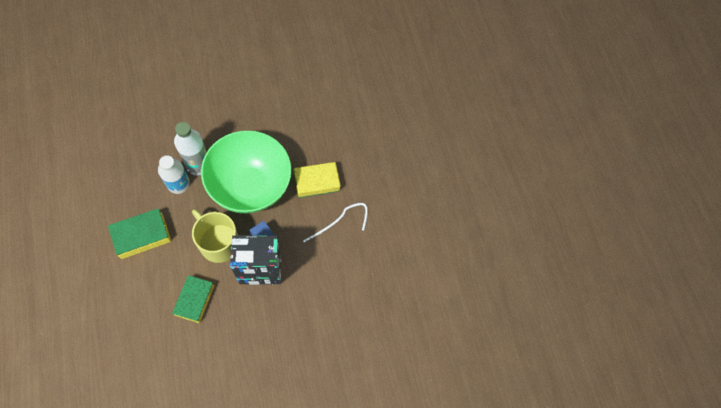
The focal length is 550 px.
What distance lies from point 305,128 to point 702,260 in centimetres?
103.2

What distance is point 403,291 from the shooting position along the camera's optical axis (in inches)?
48.98

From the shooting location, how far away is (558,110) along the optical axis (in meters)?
1.456

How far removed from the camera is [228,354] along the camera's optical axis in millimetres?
1161

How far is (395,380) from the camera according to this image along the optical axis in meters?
1.175

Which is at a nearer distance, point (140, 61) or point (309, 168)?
point (309, 168)

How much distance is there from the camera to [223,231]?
1.250 metres

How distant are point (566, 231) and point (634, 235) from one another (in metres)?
0.174

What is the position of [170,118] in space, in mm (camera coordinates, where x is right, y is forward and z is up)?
(-467, 1342, 210)

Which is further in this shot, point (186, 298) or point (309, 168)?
point (309, 168)

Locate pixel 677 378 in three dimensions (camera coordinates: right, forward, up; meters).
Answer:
(0.715, 1.233, -0.395)

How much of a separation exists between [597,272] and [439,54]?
27.23 inches

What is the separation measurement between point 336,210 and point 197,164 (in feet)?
1.099

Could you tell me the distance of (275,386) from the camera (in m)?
1.148

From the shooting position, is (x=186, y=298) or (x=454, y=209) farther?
(x=454, y=209)

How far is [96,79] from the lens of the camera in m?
1.361

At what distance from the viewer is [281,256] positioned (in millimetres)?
1234
